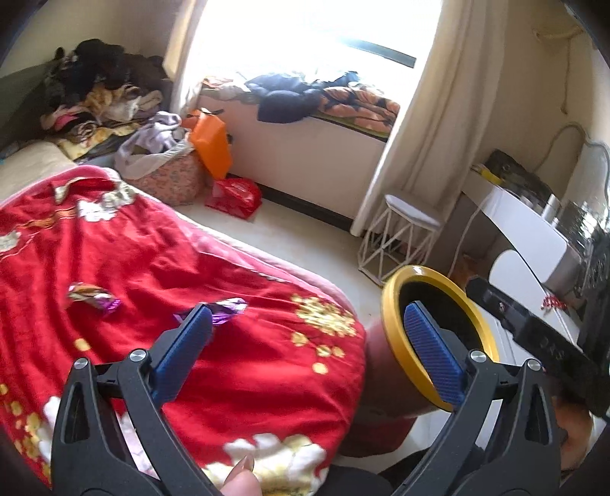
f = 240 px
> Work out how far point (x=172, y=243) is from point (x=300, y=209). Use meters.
Straight line: 1.34 meters.
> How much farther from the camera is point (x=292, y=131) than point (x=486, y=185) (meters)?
0.52 meters, approximately.
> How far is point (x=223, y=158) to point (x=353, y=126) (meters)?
I get 0.83 meters.
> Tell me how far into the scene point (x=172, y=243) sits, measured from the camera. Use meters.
It's 0.30 meters away.
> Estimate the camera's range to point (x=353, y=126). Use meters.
The depth is 1.23 meters.
